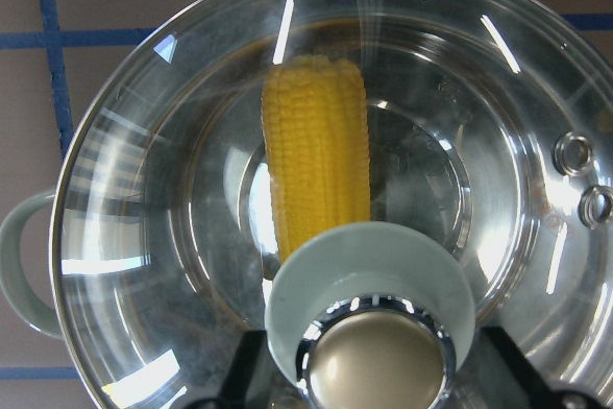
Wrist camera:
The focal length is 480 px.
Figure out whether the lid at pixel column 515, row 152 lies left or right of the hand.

right

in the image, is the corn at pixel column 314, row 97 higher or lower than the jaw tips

higher

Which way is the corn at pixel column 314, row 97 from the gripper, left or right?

left

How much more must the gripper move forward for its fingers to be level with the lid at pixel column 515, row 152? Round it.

~9 centimeters

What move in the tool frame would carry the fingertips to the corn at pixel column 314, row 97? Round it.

left 2 centimeters, up 9 centimeters and forward 6 centimeters

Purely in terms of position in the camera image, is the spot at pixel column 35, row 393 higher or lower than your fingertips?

lower

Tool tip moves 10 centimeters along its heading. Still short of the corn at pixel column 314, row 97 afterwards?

no

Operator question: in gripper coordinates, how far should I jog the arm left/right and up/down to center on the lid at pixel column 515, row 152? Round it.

right 8 centimeters and up 6 centimeters

